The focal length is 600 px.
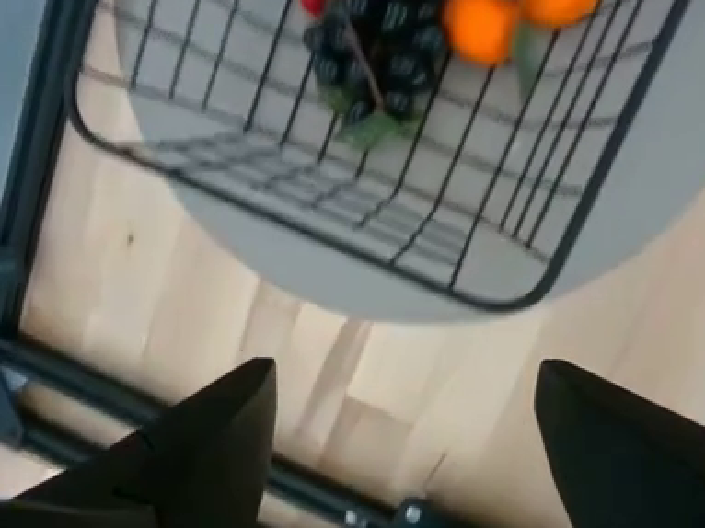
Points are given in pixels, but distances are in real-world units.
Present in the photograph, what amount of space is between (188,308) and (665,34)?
12.11 inches

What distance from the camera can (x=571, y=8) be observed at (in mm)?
302

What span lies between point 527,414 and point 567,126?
0.171 metres

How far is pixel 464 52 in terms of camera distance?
316 millimetres

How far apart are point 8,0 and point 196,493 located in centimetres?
159.8

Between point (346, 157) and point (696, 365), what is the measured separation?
0.775ft

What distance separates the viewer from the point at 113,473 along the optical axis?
0.064 m

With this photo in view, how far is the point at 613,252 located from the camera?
1.118 ft

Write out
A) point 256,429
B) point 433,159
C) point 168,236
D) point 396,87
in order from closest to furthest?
point 256,429, point 396,87, point 433,159, point 168,236

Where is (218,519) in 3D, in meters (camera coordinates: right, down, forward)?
(-0.017, 0.032, 0.073)

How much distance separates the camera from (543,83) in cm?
34.2

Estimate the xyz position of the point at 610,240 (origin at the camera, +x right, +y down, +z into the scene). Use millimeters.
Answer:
(147, -13, 341)

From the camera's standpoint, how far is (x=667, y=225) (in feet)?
1.096

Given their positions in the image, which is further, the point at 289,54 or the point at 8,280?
the point at 8,280

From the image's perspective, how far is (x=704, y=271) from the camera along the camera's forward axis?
0.331 metres

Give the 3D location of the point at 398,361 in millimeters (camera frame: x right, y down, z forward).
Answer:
(29, 61, 371)

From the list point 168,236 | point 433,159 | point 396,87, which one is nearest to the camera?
point 396,87

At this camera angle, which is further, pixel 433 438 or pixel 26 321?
pixel 26 321

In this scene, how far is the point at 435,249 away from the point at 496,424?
114 millimetres

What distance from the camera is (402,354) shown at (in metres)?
0.370

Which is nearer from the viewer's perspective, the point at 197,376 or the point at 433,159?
the point at 433,159

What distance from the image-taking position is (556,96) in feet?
1.114

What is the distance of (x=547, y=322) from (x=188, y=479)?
0.317m
